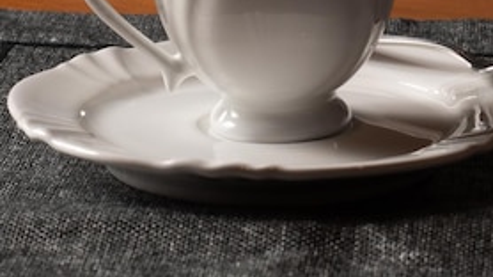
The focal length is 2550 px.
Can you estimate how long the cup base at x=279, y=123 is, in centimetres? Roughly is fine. 4 centimetres
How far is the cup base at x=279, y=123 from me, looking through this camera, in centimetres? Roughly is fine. 80 centimetres
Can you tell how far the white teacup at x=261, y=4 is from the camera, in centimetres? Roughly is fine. 79 centimetres
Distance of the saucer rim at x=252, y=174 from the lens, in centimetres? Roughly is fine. 75 centimetres
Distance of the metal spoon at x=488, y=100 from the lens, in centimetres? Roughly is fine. 83 centimetres
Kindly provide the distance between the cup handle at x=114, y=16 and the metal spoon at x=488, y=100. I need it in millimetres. 126 millimetres
